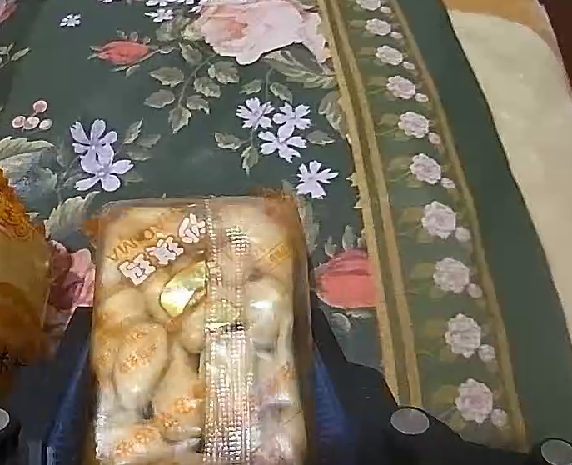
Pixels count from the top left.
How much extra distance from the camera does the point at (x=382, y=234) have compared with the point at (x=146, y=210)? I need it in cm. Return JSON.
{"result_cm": 3.4}
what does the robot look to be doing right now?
It seems to be gripping or about to pick up a clear snack packet from the floral cloth.
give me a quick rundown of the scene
A clear packet with orange printing, full of pale, nut-like pieces, is between the dark gripper fingers. Under it is a dark green floral cloth with a striped border of small pale flowers on the right. Part of another orange-gold packet shows at the left edge.
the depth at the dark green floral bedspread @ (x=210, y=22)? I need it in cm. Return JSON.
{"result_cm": 19.8}
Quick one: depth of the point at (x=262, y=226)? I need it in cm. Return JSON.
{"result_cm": 11.3}
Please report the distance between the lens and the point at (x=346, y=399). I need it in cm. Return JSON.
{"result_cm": 8.8}
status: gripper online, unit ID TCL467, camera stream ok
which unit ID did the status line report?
The unit ID reported is TCL467.
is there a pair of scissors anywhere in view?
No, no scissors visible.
